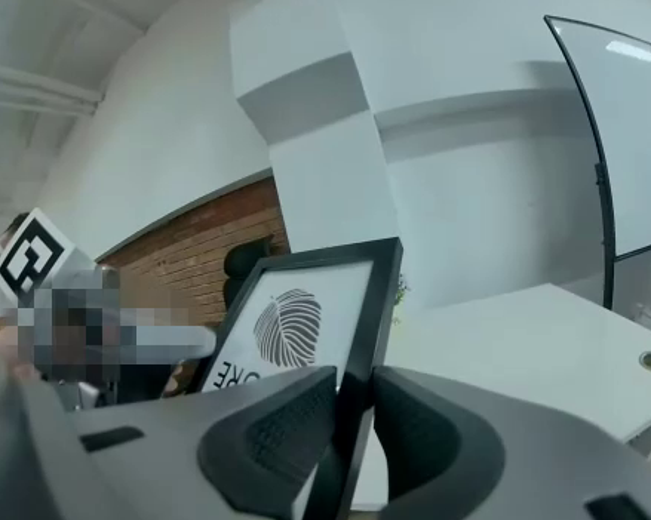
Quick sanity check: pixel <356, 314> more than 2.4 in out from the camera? yes
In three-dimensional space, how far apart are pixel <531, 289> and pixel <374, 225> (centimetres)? 60.1
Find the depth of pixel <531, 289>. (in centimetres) 57.2
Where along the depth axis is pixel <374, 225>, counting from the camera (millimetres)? 724
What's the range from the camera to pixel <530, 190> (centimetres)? 66.5
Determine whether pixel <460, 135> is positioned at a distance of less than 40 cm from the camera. no
